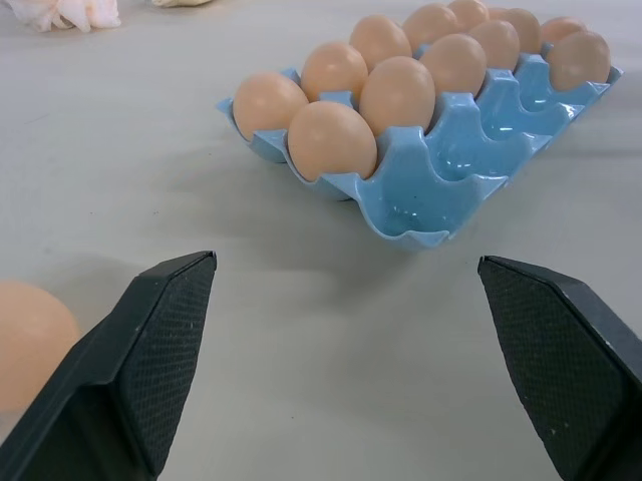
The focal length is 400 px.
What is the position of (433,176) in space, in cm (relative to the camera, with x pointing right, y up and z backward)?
(5.1, 2.9, -17.8)

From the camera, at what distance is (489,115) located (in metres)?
0.218

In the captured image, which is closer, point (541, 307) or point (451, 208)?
point (541, 307)

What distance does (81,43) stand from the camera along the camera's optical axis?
358 mm

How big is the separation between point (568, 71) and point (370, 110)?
140 mm

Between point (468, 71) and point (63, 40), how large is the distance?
1.197 ft

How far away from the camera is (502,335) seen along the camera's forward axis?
92 mm

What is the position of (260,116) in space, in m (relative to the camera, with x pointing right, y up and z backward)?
(-0.028, 0.059, -0.186)

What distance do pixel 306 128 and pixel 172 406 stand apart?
12.5cm

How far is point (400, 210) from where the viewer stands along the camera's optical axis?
18.4cm

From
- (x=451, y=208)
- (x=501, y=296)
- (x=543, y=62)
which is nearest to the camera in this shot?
(x=501, y=296)

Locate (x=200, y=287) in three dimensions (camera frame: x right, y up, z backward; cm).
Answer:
(-2.8, -1.0, -9.2)

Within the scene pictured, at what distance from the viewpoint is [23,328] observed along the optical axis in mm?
124

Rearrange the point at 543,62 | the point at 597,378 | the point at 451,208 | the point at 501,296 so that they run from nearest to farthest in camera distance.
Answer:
the point at 597,378 < the point at 501,296 < the point at 451,208 < the point at 543,62

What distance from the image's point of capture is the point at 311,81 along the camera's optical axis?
8.22 inches

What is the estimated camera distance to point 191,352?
8.5cm

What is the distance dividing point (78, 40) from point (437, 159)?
1.171 ft

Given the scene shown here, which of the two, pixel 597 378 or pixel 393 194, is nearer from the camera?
pixel 597 378

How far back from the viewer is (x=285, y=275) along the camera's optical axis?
0.566 feet

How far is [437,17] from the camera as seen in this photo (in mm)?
237

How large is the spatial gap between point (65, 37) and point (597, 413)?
0.469 metres

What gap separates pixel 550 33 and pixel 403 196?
188 millimetres

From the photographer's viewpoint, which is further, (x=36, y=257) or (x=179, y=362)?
(x=36, y=257)
